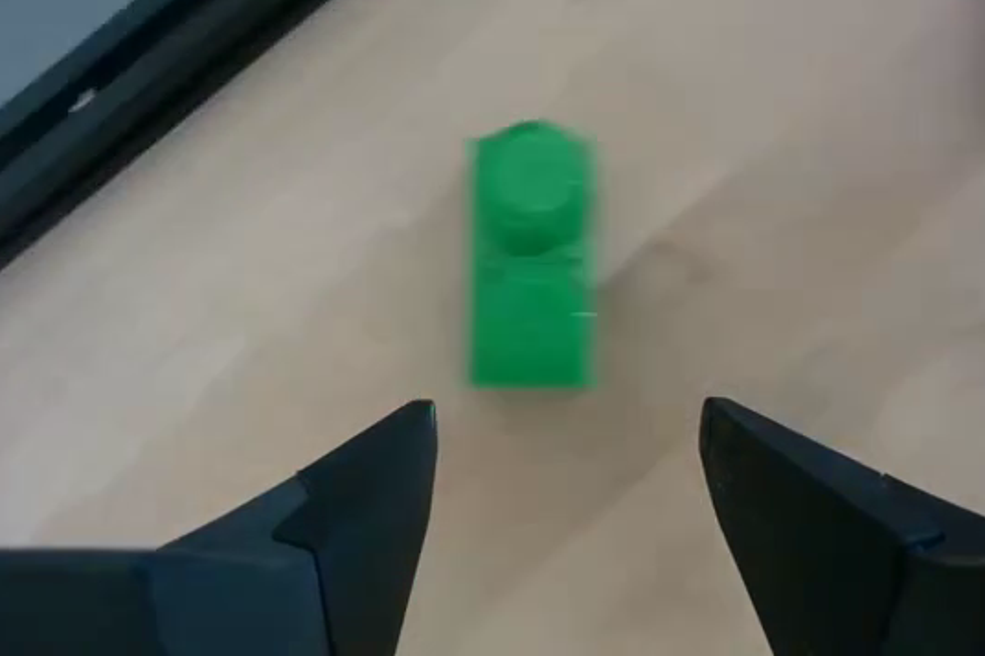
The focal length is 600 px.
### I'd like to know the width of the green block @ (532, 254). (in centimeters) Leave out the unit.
2.8

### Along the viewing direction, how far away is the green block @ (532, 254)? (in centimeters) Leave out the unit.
13.4

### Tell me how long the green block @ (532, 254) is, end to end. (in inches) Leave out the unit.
2.3

